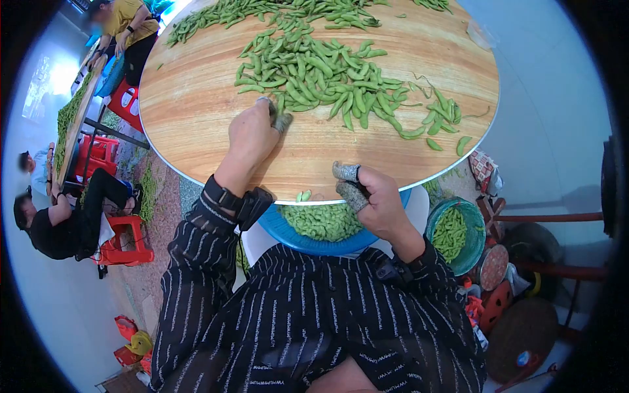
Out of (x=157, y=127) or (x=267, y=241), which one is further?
(x=267, y=241)

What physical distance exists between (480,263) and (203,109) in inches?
48.08

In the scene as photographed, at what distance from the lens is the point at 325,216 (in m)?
0.49

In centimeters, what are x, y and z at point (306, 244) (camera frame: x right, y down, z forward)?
(-1.2, 12.9, 44.8)

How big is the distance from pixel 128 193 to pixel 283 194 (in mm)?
1675

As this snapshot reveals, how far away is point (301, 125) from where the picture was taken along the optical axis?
0.32 m

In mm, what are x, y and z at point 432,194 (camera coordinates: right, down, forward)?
(682, 36, 989)

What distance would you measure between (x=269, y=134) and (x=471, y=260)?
900mm

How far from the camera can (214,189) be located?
0.833 feet

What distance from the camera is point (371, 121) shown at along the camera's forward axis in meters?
0.31

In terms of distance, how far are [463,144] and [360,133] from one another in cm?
19.6

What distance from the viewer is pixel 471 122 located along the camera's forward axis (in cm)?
28.8

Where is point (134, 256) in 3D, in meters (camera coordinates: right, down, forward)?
(-1.375, 0.535, 1.030)

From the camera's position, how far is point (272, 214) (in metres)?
0.50

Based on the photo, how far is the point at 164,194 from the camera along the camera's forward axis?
1.18 meters

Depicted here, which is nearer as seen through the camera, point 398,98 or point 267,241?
point 398,98

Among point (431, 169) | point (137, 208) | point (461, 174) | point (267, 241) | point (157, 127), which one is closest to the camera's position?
point (431, 169)

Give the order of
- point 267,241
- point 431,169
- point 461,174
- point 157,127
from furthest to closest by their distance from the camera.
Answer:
1. point 461,174
2. point 267,241
3. point 157,127
4. point 431,169

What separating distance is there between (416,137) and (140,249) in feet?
5.72

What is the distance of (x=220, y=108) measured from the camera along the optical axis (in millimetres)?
341

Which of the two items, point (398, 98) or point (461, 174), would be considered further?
point (461, 174)

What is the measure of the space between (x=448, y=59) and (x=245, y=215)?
1.751ft

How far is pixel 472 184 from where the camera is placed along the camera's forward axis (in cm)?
96.6
